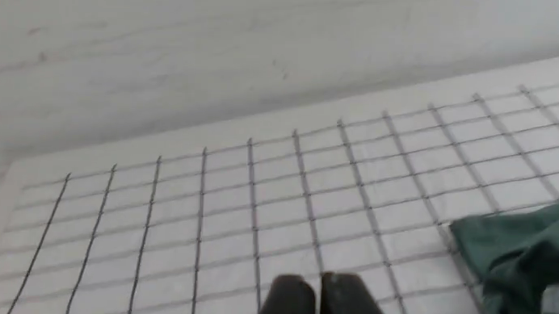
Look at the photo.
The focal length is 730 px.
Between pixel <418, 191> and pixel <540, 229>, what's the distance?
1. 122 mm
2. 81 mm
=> 1
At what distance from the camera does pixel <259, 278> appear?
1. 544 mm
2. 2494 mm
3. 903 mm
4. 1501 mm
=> 1
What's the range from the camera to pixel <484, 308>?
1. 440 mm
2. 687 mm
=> 1
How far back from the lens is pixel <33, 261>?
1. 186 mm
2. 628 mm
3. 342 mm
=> 2
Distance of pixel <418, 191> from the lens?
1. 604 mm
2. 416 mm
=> 1
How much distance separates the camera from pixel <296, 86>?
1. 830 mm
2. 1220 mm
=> 1
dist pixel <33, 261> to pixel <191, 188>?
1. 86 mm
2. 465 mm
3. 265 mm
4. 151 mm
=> 4
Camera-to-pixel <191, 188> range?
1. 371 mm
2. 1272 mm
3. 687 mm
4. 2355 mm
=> 3
